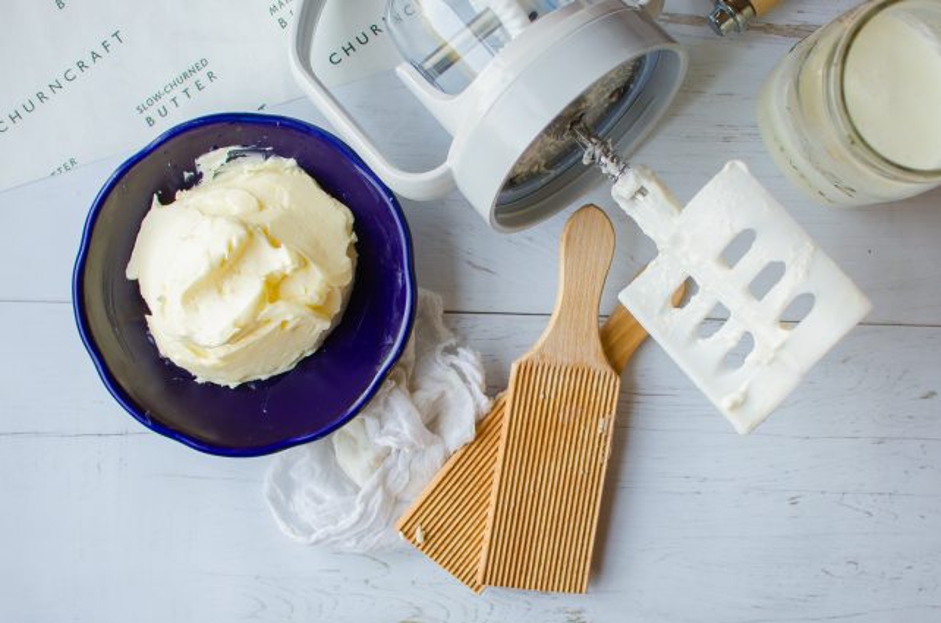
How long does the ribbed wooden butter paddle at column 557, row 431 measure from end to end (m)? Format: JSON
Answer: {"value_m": 0.21}
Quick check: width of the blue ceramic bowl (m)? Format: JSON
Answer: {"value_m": 0.18}
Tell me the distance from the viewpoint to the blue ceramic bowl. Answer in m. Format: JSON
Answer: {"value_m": 0.73}
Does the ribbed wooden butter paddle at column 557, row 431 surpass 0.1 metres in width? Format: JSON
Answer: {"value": false}
